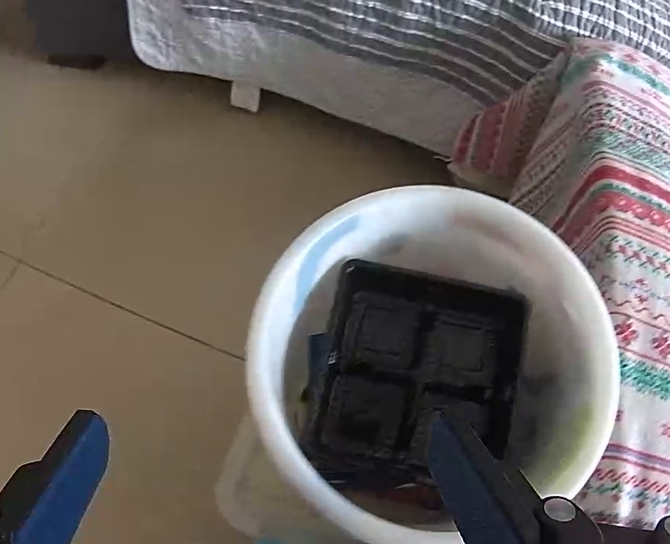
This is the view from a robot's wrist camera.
Q: Which object, the spot at pixel x=116, y=429 or the spot at pixel x=123, y=109, has more distance to the camera?
(A) the spot at pixel x=116, y=429
(B) the spot at pixel x=123, y=109
A: B
Q: Is the spot at pixel x=36, y=479 more in the foreground than the spot at pixel x=602, y=144?
(A) No
(B) Yes
A: B
Q: need distance the spot at pixel x=168, y=192 to the spot at pixel x=623, y=88
(A) 563 mm
(B) 2607 mm
(C) 1211 mm
A: A
Q: Of the two, the spot at pixel x=589, y=190 and the spot at pixel x=168, y=192, which is closest to the camera?
(A) the spot at pixel x=168, y=192
(B) the spot at pixel x=589, y=190
A: B
Q: Estimate depth: the spot at pixel x=623, y=88.
(A) 494 mm
(B) 332 mm
A: B
Q: What's the straight distance from the spot at pixel x=589, y=190 over to the spot at pixel x=123, y=109?
(A) 1359 mm
(B) 482 mm
(C) 962 mm
(D) 681 mm
A: D
